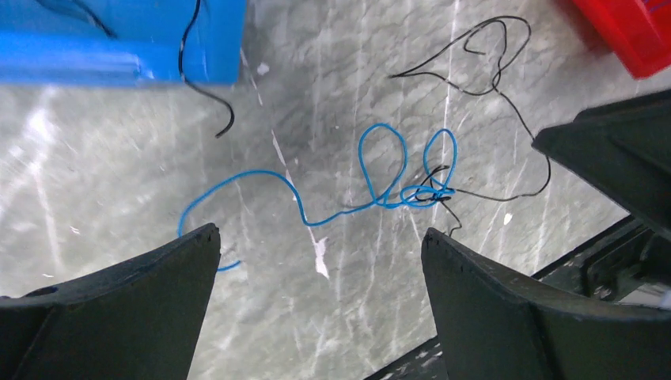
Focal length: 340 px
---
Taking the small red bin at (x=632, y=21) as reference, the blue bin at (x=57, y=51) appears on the left side in the photo.
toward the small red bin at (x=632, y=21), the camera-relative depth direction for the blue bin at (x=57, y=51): farther
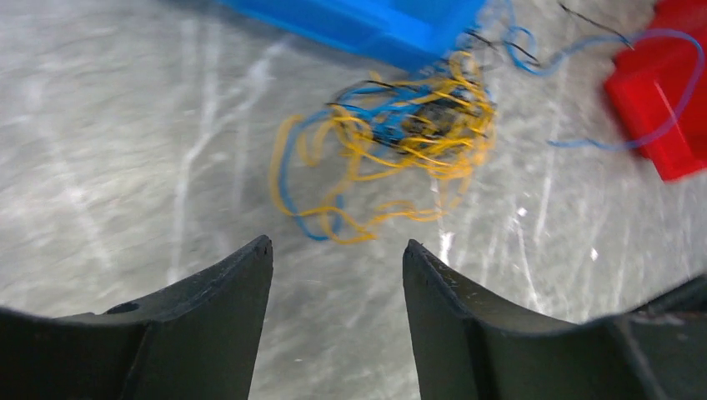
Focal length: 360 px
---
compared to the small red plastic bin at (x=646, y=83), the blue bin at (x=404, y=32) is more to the left in this shot.
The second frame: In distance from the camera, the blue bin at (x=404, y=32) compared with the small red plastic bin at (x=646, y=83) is closer.
